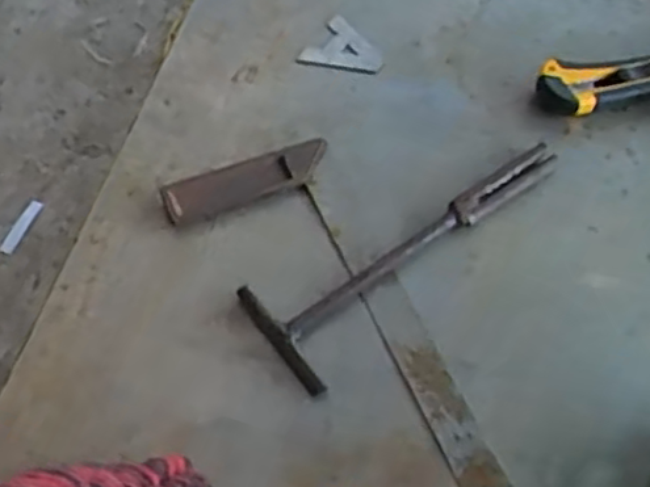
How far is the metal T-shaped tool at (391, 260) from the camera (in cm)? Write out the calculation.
Opposite edges: (298, 381), (545, 144)
True size across the line of sight ~ 21.0 cm
Size in the image = sqrt((545 - 298)**2 + (381 - 144)**2) = 342 px
Focal length ~ 850 px
Depth = focal length * true size / size in the image = 850 * 21.0 / 342 = 52.2 cm
